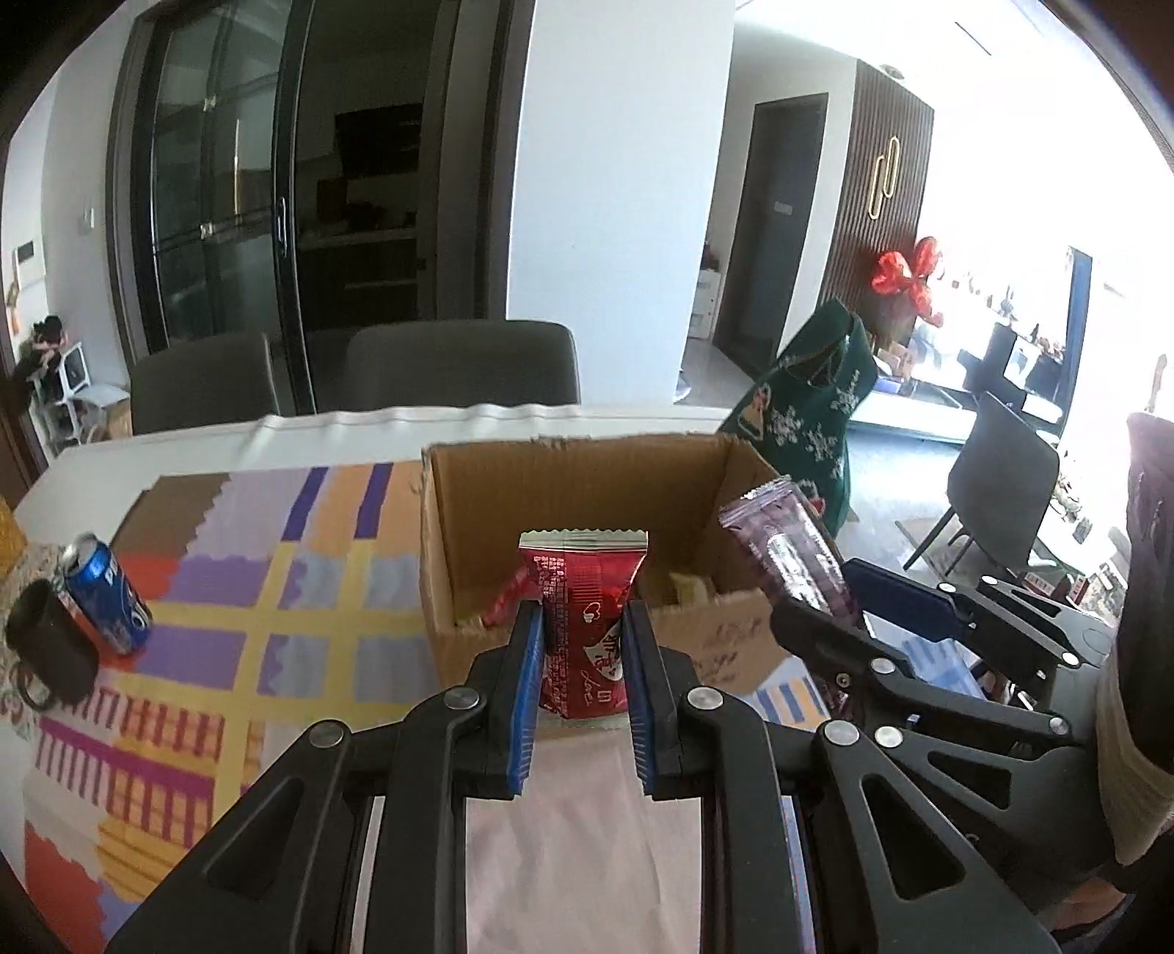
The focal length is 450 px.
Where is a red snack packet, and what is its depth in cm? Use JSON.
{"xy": [585, 571], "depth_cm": 11.6}
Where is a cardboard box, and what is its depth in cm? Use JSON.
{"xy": [666, 485], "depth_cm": 34.0}
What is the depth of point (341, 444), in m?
0.536
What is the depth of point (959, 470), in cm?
107.6
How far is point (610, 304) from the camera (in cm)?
130.8
